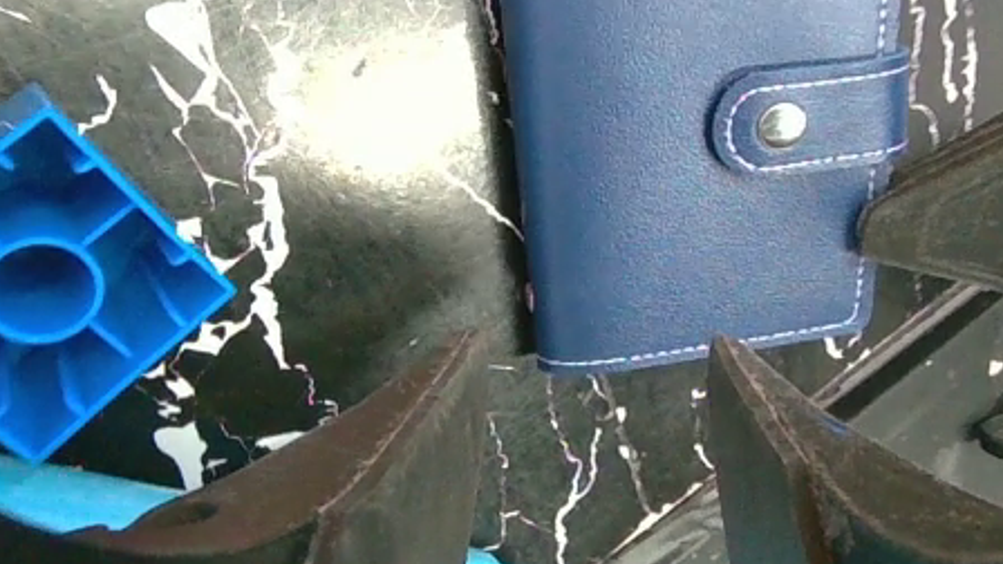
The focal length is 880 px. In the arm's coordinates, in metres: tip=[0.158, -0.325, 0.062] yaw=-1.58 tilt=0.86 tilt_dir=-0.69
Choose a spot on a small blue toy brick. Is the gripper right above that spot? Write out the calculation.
Small blue toy brick: at (52, 287)
Where the gripper would land: (466, 292)
Error right in the picture ≈ -0.076 m
Error up in the picture ≈ 0.022 m
Picture right, in the arm's axes = (cos(yaw), sin(yaw)) = (cos(-1.58), sin(-1.58)) = (-0.009, -1.000)
Picture up, in the arm's axes = (-sin(yaw), cos(yaw)) = (1.000, -0.009)
Move = error right × picture right + error up × picture up = -0.076 × (-0.009, -1.000) + 0.022 × (1.000, -0.009) = (0.023, 0.076) m
Target = tip + move = (0.158, -0.325) + (0.023, 0.076) = (0.181, -0.249) m
Length of the move = √(0.023² + 0.076²) = 0.079 m
Lined up (within 0.02 m)? 0.079 ≥ 0.02, so no
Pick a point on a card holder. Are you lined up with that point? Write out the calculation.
Card holder: at (708, 86)
Where the gripper would land: (466, 292)
Error right in the picture ≈ 0.037 m
Error up in the picture ≈ 0.043 m
Picture right, in the arm's axes = (cos(yaw), sin(yaw)) = (cos(-1.58), sin(-1.58)) = (-0.009, -1.000)
Picture up, in the arm's axes = (-sin(yaw), cos(yaw)) = (1.000, -0.009)
Move = error right × picture right + error up × picture up = 0.037 × (-0.009, -1.000) + 0.043 × (1.000, -0.009) = (0.043, -0.037) m
Target = tip + move = (0.158, -0.325) + (0.043, -0.037) = (0.201, -0.362) m
Length of the move = √(0.043² + (-0.037)²) = 0.057 m
Lined up (within 0.02 m)? 0.057 ≥ 0.02, so no
